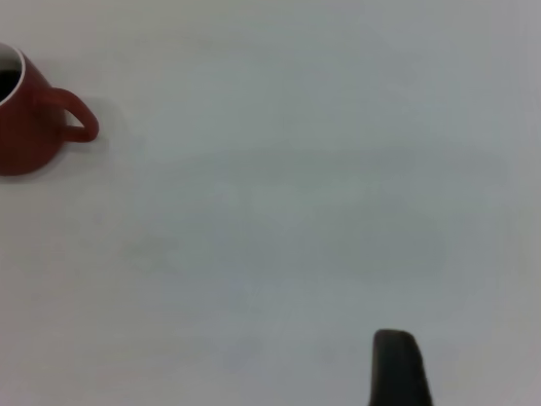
depth from camera for the spot at pixel (331,297) Answer: 50.6 cm.
depth from camera for the spot at pixel (503,346) Answer: 48.2 cm.
depth from camera for the spot at pixel (33,375) Answer: 48.4 cm.
depth from camera for the spot at pixel (410,309) Answer: 49.9 cm.
depth from camera for the spot at pixel (389,8) Answer: 65.7 cm.
depth from camera for the spot at pixel (9,172) Answer: 56.2 cm.
